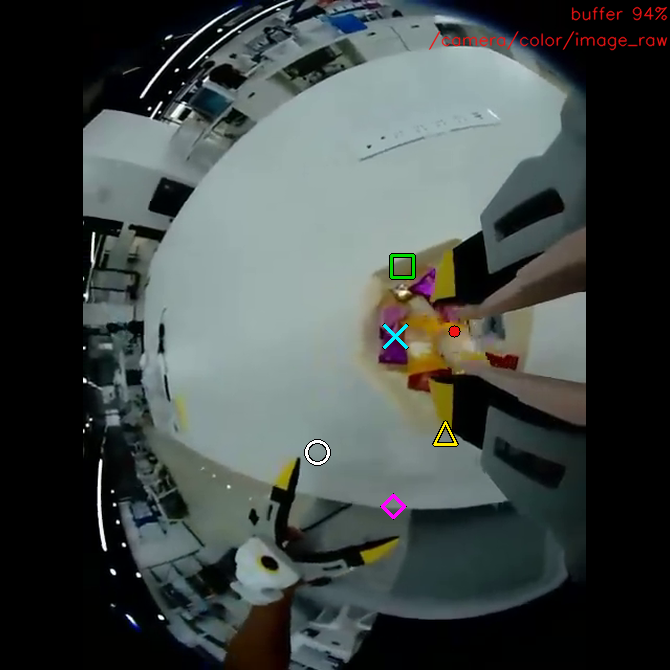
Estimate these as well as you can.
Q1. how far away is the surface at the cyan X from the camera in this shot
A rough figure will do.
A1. 25 centimetres.

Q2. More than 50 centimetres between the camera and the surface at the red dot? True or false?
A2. False.

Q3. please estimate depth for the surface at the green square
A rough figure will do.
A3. 24 centimetres.

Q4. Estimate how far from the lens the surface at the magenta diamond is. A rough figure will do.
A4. 26 centimetres.

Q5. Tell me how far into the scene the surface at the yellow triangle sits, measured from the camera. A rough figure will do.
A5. 24 centimetres.

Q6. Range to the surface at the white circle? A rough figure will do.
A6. 34 centimetres.

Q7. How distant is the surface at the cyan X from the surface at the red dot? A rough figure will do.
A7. 7 centimetres.

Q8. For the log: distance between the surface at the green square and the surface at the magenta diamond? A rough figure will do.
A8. 34 centimetres.

